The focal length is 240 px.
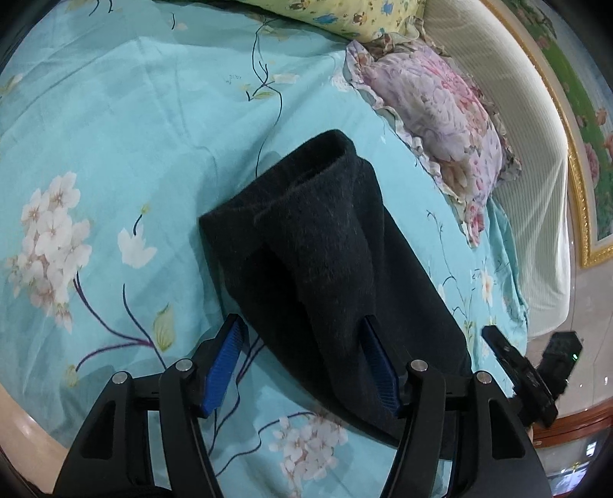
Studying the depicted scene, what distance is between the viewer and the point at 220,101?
136 mm

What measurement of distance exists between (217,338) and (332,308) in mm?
50

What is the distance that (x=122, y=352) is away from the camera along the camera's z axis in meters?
0.076

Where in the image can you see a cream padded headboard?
[536, 161]

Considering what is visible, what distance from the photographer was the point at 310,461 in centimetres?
11.2

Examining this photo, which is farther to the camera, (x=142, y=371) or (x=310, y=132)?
(x=310, y=132)

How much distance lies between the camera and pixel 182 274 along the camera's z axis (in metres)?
0.103

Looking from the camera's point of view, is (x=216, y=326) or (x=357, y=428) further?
(x=357, y=428)

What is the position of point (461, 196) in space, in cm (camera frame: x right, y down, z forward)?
(31.5, -12.0, 37.6)

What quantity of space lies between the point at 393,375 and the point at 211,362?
6.6cm

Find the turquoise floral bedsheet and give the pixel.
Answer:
[96,146]

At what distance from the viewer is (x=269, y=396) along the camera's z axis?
11.3 centimetres

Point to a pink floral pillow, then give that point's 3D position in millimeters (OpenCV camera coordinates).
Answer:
(441, 115), at (243, -247, 303)

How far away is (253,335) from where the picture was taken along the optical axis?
0.120 meters

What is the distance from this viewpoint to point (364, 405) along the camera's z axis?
11.8 cm

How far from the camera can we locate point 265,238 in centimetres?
9.2

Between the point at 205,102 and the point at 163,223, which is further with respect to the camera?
the point at 205,102

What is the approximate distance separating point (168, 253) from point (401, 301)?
0.161m

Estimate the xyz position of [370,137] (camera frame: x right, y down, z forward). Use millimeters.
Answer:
(84, -147, 254)

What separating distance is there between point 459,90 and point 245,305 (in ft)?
1.728

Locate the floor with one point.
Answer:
(23, 421)

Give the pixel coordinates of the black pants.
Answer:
(322, 245)
